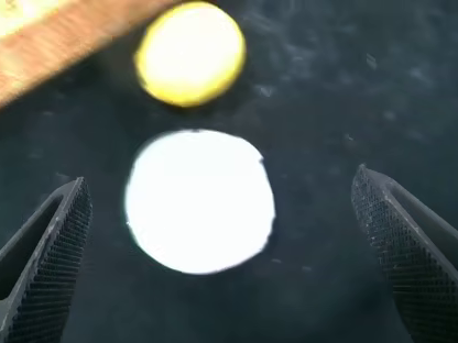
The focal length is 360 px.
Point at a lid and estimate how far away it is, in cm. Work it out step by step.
Position in the image: (199, 200)
Edges: (123, 201), (273, 201)
Span in pixels = 273 − 123 = 150 px
Actual span ≈ 11.1 cm
Distance from the camera = focal length × actual span / span in pixels = 360 × 11.1 / 150 = 26.6 cm
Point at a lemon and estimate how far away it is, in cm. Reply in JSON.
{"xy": [191, 54], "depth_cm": 24.6}
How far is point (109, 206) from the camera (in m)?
0.27
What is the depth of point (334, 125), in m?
0.30
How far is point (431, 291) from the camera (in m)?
0.08
